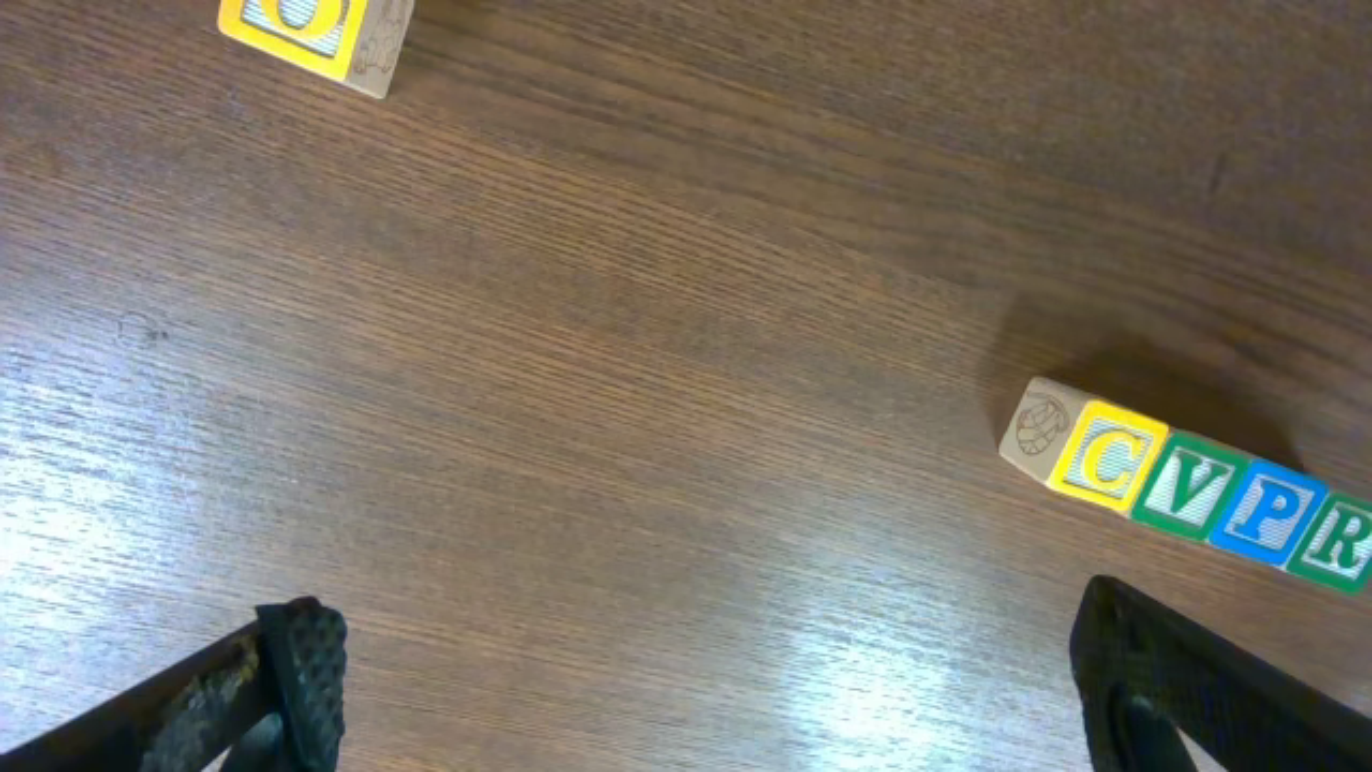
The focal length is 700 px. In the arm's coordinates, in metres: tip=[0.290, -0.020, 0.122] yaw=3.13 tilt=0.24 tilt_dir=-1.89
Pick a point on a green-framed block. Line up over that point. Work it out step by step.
Green-framed block: pixel (1197, 470)
Going straight down, the gripper lands at: (653, 399)
Error right in the image ≈ 0.165 m
Error up in the image ≈ -0.016 m
Image right, in the arm's axes = (cos(yaw), sin(yaw)) = (cos(3.13), sin(3.13)) = (-1.000, 0.012)
Image up, in the arm's axes = (-sin(yaw), cos(yaw)) = (-0.012, -1.000)
Move = error right × image right + error up × image up = 0.165 × (-1.000, 0.012) + (-0.016) × (-0.012, -1.000) = (-0.165, 0.018) m
Goal = tip + move = (0.290, -0.020) + (-0.165, 0.018) = (0.125, -0.002) m
Distance to move = √((-0.165)² + 0.018²) = 0.166 m
Lined up before the move (within 0.02 m)? 0.166 ≥ 0.02, so no
